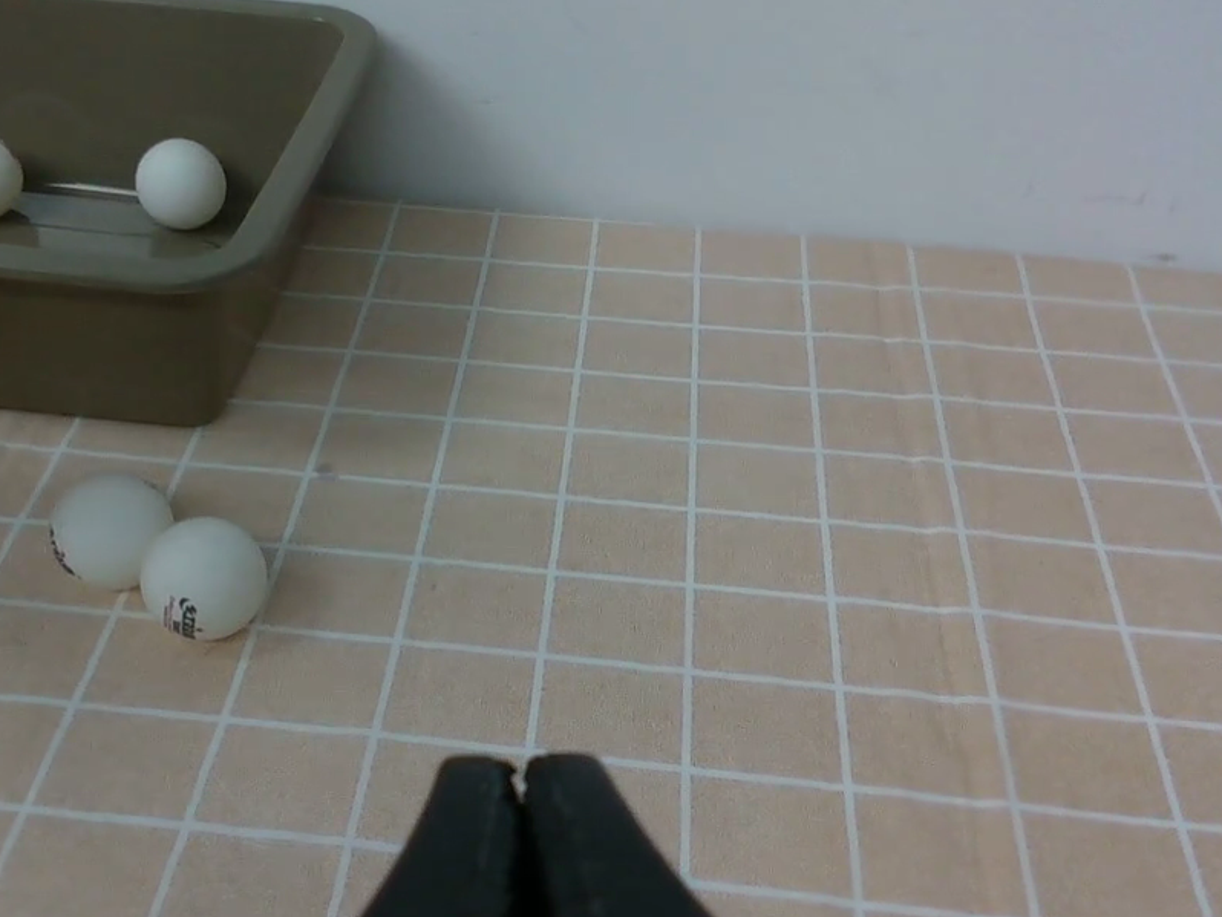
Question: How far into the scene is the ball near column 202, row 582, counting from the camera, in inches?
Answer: around 17.2 in

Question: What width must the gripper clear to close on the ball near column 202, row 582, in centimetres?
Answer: around 3.9 cm

